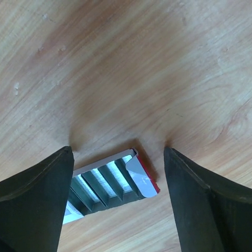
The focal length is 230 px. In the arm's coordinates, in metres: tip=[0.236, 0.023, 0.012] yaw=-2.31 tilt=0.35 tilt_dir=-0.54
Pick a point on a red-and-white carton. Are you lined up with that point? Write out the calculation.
Red-and-white carton: pixel (109, 181)
Going straight down, the gripper lands at: (111, 151)
Error right in the picture ~ -0.002 m
Error up in the picture ~ -0.022 m
Picture right, in the arm's axes = (cos(yaw), sin(yaw)) = (cos(-2.31), sin(-2.31)) = (-0.674, -0.739)
Picture up, in the arm's axes = (-sin(yaw), cos(yaw)) = (0.739, -0.674)
Move = error right * picture right + error up * picture up = -0.002 * (-0.674, -0.739) + (-0.022) * (0.739, -0.674) = (-0.015, 0.016) m
New position = tip + move = (0.236, 0.023) + (-0.015, 0.016) = (0.221, 0.039) m
Distance to move = sqrt((-0.015)**2 + 0.016**2) = 0.022 m
Lined up (within 0.02 m)? 0.022 >= 0.02, so no
